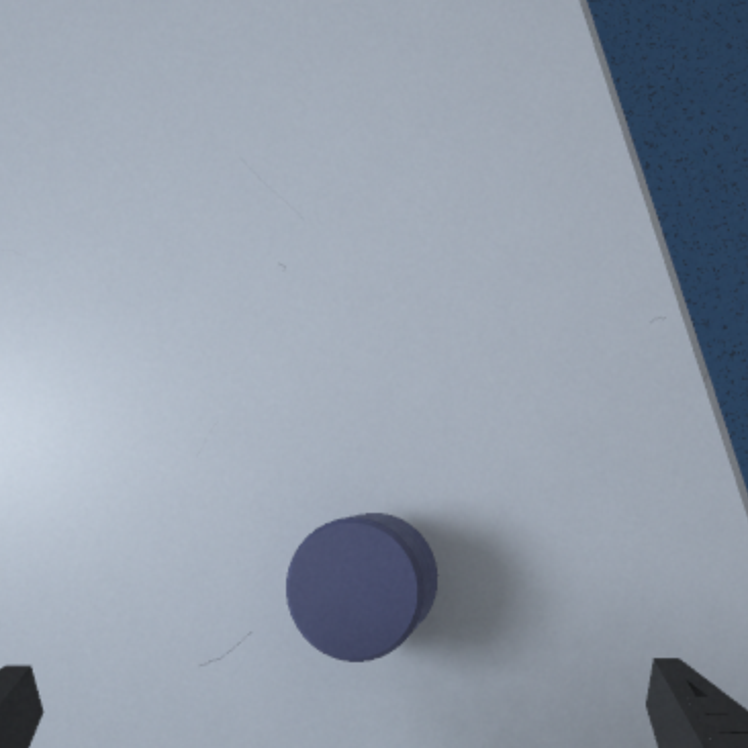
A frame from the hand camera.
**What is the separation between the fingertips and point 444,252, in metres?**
Approx. 0.104 metres

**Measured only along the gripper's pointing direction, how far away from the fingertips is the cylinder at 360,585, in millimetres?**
Approx. 35 millimetres

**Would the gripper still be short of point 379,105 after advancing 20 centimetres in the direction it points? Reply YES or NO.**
NO

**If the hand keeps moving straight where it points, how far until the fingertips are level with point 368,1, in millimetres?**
Approx. 123 millimetres

